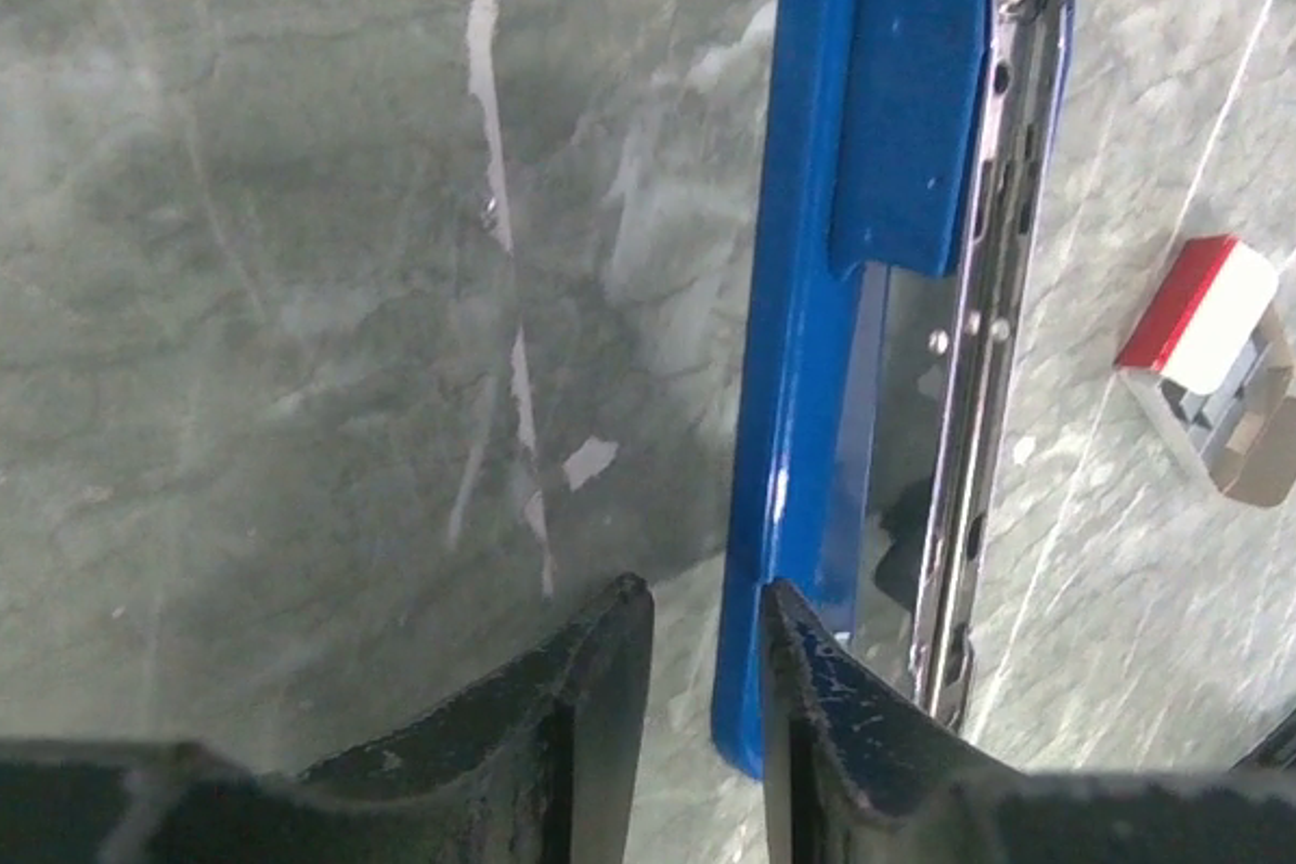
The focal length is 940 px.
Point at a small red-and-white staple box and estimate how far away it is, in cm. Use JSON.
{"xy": [1203, 360], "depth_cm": 20.9}
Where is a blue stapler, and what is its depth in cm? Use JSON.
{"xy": [915, 35], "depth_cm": 11.8}
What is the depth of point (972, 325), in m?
0.13
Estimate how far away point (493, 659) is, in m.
0.14
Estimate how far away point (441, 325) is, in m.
0.12
